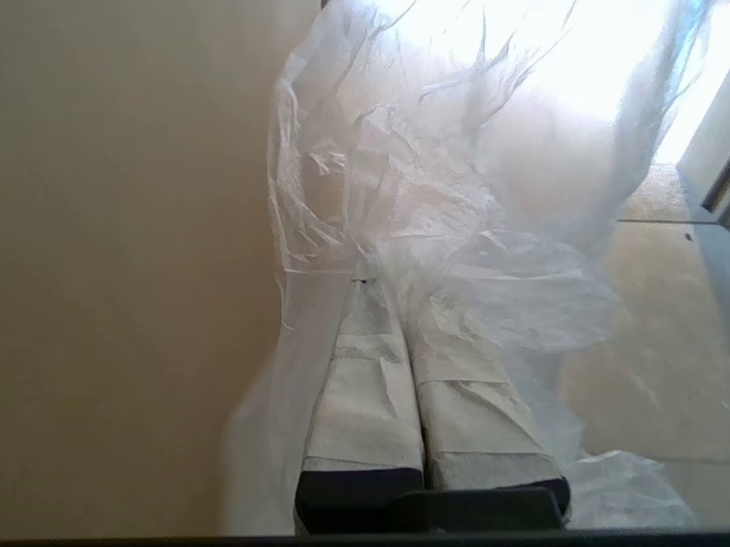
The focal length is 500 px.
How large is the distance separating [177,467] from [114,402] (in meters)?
0.10

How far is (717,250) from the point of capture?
3.768 ft

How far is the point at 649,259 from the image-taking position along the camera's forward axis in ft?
3.71

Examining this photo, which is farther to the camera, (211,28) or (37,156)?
(211,28)

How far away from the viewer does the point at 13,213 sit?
0.587ft

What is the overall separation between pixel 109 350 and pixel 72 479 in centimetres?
6.1

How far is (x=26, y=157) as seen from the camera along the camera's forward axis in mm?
184

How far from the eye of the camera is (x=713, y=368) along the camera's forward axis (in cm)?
92.6

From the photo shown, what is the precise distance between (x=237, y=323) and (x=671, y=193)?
1276mm

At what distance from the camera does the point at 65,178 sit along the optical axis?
207 millimetres

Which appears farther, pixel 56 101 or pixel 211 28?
pixel 211 28

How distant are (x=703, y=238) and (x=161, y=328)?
1279mm

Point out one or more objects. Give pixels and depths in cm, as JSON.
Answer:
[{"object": "plain tan wall panel", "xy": [54, 266], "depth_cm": 20.2}]

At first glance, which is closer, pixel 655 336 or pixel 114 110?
pixel 114 110

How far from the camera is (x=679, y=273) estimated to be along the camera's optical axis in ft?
3.59

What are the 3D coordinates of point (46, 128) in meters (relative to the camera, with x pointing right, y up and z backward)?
(-0.128, 0.059, -0.195)

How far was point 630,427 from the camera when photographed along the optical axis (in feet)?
2.77

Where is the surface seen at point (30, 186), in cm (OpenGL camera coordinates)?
(-12.9, 3.4, -18.6)
